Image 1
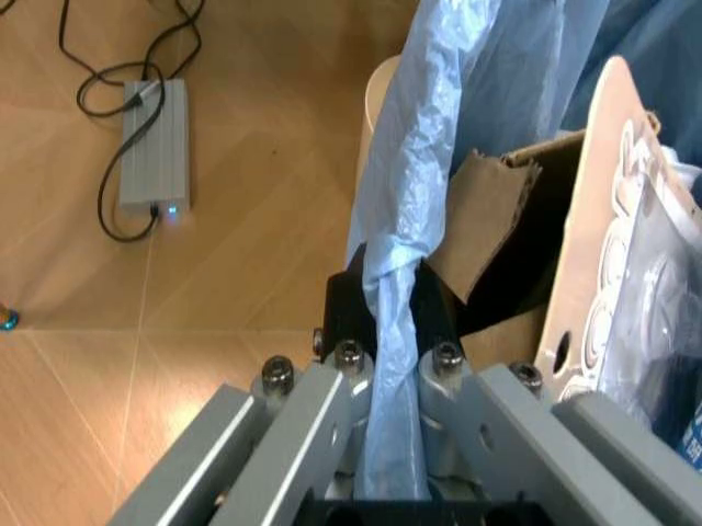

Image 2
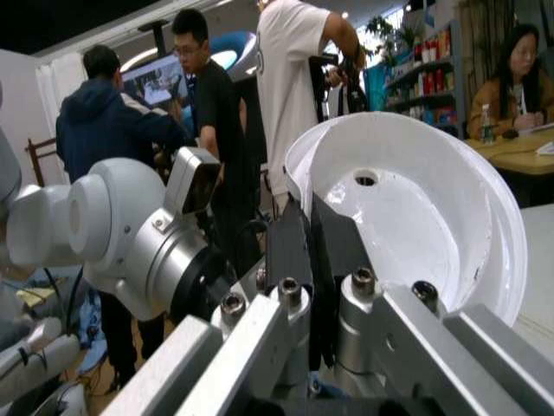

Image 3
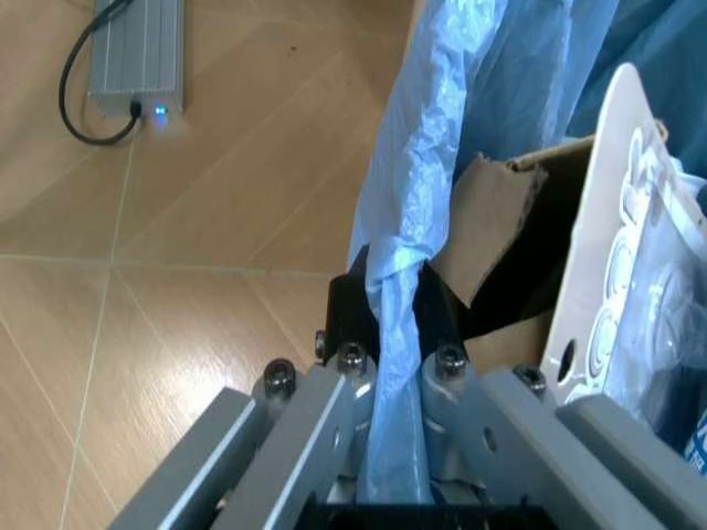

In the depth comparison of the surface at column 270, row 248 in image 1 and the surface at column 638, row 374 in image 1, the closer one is the surface at column 638, row 374 in image 1.
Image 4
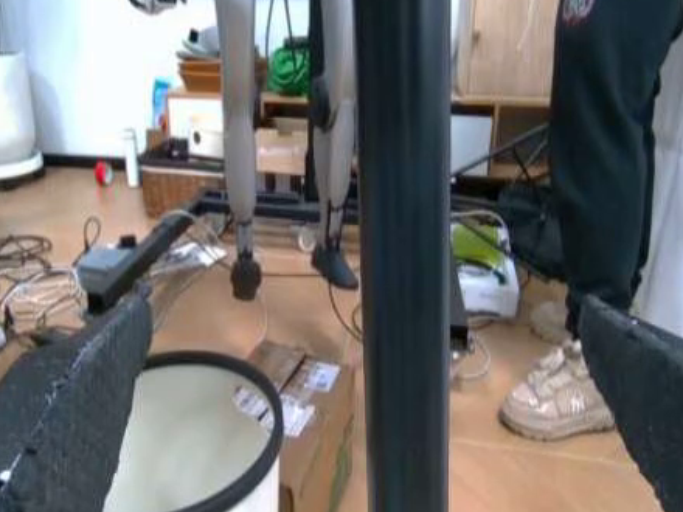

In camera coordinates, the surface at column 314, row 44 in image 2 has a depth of 100.5 centimetres.
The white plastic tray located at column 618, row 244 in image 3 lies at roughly 8.0 centimetres from the camera.
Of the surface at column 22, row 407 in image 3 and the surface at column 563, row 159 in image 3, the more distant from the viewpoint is the surface at column 22, row 407 in image 3.
